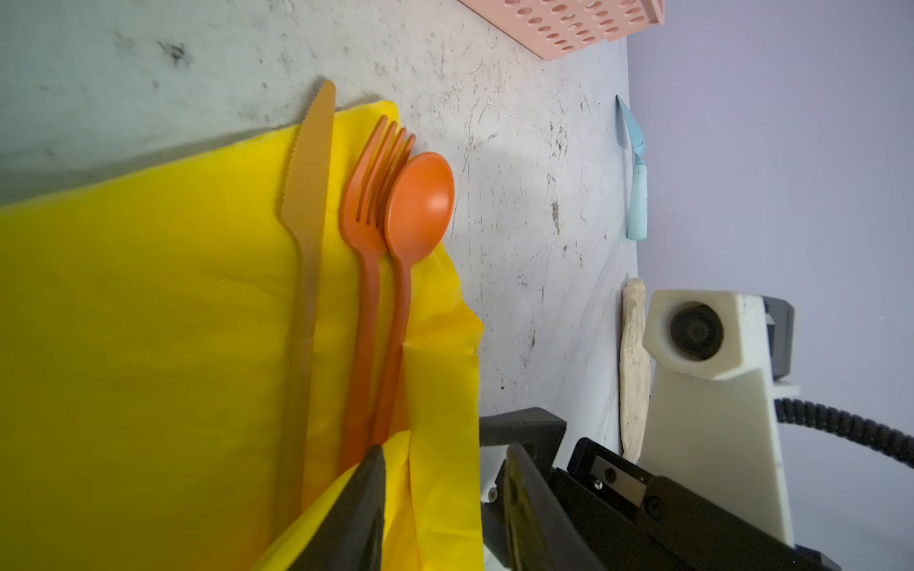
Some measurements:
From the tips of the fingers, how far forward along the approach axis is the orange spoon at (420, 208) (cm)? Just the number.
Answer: 7.6
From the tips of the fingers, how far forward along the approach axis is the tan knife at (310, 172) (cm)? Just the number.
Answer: 5.3
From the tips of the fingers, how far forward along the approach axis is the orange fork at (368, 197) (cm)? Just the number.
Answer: 6.6
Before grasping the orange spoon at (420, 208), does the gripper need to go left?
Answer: Yes.
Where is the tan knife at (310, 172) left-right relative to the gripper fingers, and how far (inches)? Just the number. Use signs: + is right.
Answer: -1.8
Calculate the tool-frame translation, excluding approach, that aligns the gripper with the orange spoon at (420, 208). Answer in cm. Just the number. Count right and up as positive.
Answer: -1.1, 5.1
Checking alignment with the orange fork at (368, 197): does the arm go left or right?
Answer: left
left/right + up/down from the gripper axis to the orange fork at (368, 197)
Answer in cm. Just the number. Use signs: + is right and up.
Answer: -3.0, 5.8
